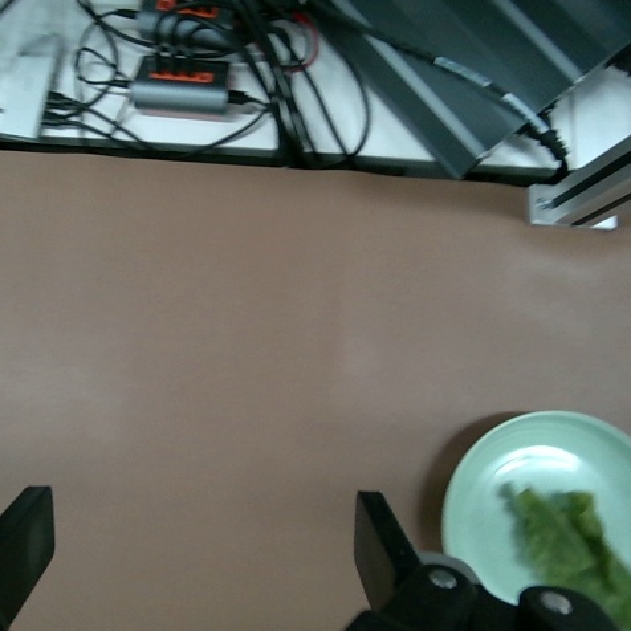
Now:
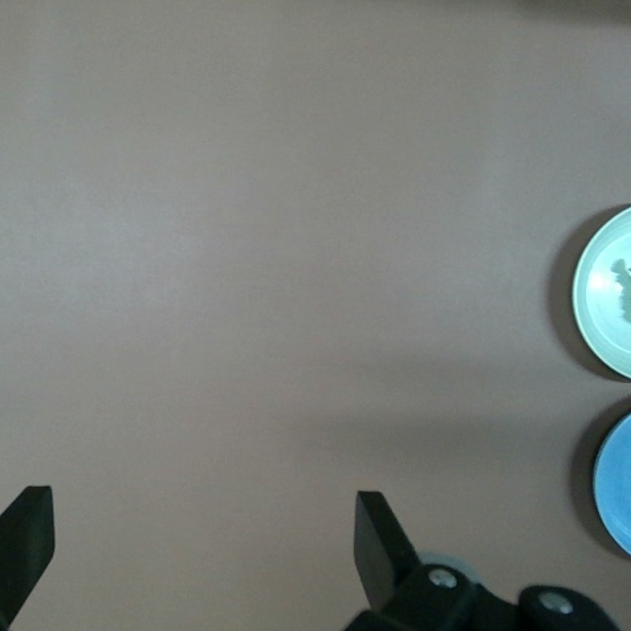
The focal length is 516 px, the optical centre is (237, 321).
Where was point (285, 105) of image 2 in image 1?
[74, 293]
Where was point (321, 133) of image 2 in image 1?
[116, 327]
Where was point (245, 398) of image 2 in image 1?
out of view
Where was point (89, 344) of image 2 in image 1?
out of view
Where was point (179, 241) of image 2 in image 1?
out of view
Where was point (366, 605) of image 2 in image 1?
on the gripper
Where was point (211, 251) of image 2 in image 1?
out of view
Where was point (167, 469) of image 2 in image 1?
out of view
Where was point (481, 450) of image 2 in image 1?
out of view
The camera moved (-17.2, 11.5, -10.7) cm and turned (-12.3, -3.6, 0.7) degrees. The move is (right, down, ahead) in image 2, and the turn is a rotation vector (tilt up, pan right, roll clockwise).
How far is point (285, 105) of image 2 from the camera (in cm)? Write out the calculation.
Same point in image 1: (74, 293)
Lens distortion: small
Corrected for the turn = (74, 293) rotated by (12.3, 3.6, -0.7) degrees = (103, 182)
Disparity in x = 103 - 285 = -182 px
Pixels from centre = 103 - 237 = -134 px
Depth = (focal length * move right - pixels from centre * move ahead) / disparity = (516 * (-17.2) - (-134) * (-10.7)) / (-182) = (-8875.2 - 1433.8) / (-182) = -10309 / (-182) = 56.6 cm
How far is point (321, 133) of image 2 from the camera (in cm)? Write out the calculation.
Same point in image 1: (116, 327)
Lens distortion: small
Corrected for the turn = (116, 327) rotated by (12.3, 3.6, -0.7) degrees = (147, 217)
Disparity in x = 147 - 321 = -174 px
Pixels from centre = 147 - 237 = -90 px
Depth = (focal length * move right - pixels from centre * move ahead) / disparity = (516 * (-17.2) - (-90) * (-10.7)) / (-174) = (-8875.2 - 963) / (-174) = -9838.2 / (-174) = 56.5 cm
